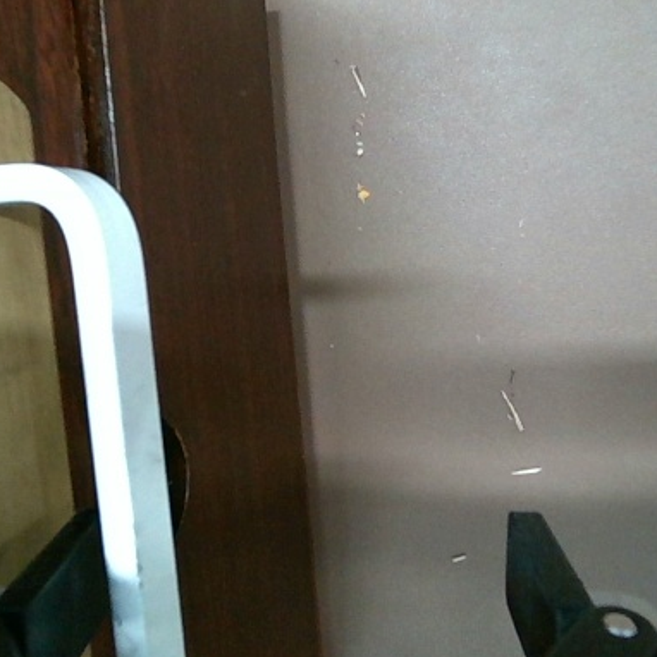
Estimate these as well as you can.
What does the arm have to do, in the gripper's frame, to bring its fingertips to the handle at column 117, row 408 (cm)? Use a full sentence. Getting the fingertips onto the handle at column 117, row 408 requires moving 3.3 centimetres left, 4.2 centimetres up and 4.0 centimetres back.
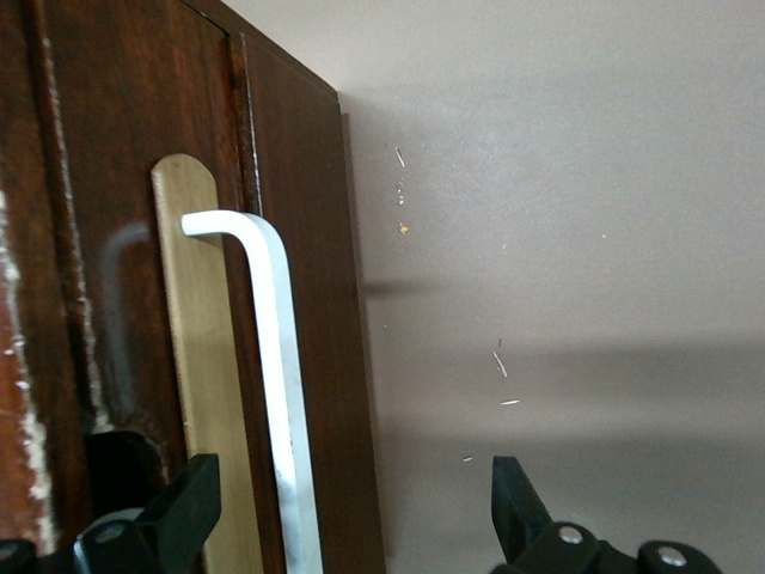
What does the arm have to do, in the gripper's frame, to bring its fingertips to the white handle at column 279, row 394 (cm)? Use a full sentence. Getting the fingertips onto the white handle at column 279, row 394 requires moving 2.4 centimetres left, 3.1 centimetres up and 1.3 centimetres back.
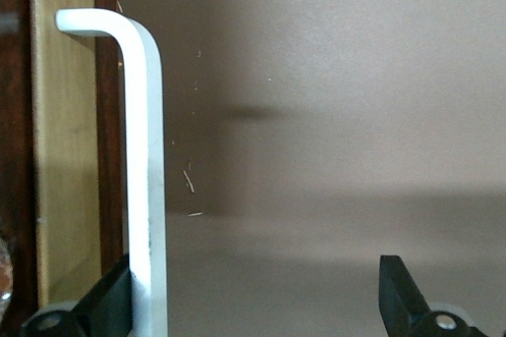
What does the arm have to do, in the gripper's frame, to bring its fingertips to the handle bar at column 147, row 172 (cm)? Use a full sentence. Getting the fingertips onto the handle bar at column 147, row 172 requires moving 3.5 centimetres left, 4.7 centimetres up and 3.4 centimetres back.
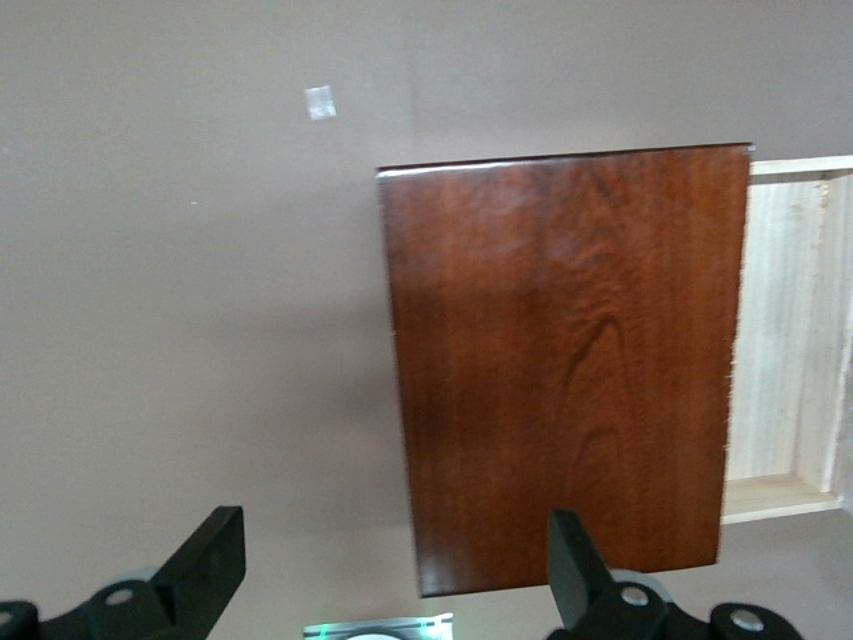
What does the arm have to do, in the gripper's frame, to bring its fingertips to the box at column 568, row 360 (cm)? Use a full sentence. Getting the fingertips onto the box requires moving 11.1 centimetres right, 1.8 centimetres up and 21.7 centimetres forward.
